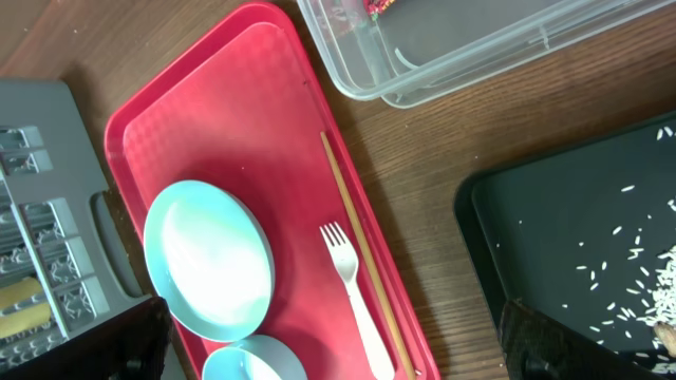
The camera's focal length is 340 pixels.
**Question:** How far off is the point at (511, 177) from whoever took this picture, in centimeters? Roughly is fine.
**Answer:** 25

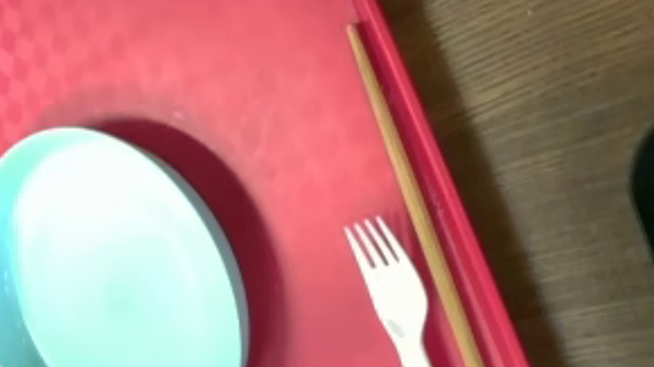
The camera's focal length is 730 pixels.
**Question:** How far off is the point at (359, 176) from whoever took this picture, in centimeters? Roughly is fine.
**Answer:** 32

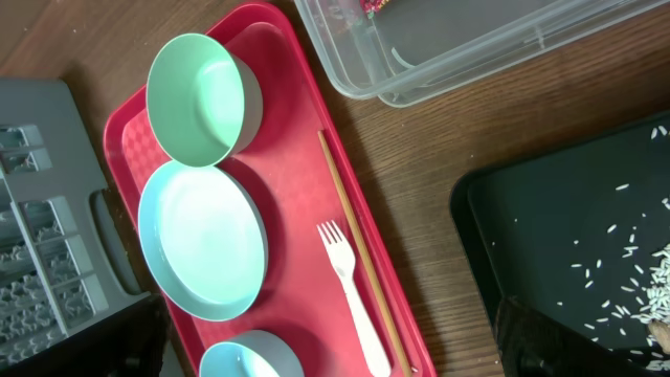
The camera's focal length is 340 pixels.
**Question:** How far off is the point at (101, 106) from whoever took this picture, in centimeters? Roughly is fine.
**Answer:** 44

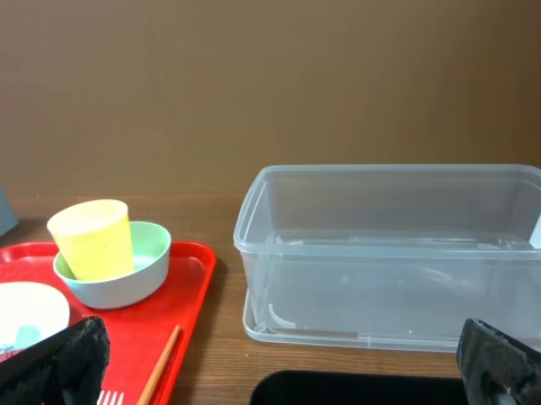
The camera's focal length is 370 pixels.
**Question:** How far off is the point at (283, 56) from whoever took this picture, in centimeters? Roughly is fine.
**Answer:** 54

